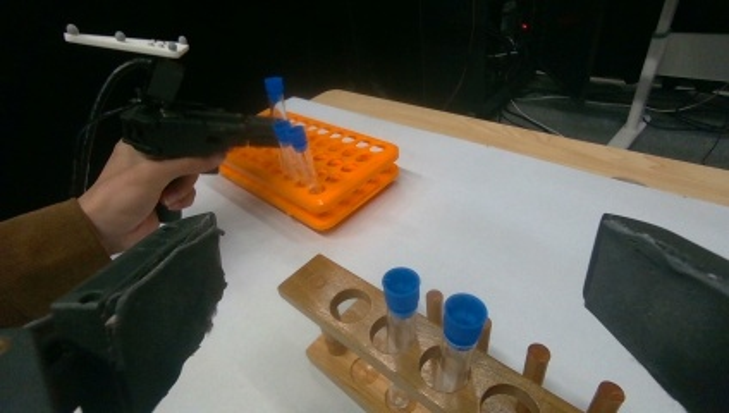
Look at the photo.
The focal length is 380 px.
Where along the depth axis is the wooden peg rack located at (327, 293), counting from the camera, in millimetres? 213 millimetres or so.
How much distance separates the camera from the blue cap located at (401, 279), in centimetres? The camera is 16.4 centimetres from the blue cap located at (401, 279).
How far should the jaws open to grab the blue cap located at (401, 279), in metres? Approximately 0.014 metres.
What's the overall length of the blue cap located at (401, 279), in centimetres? About 2.1 centimetres.
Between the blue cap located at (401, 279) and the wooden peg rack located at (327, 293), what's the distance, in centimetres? About 6.4 centimetres apart.
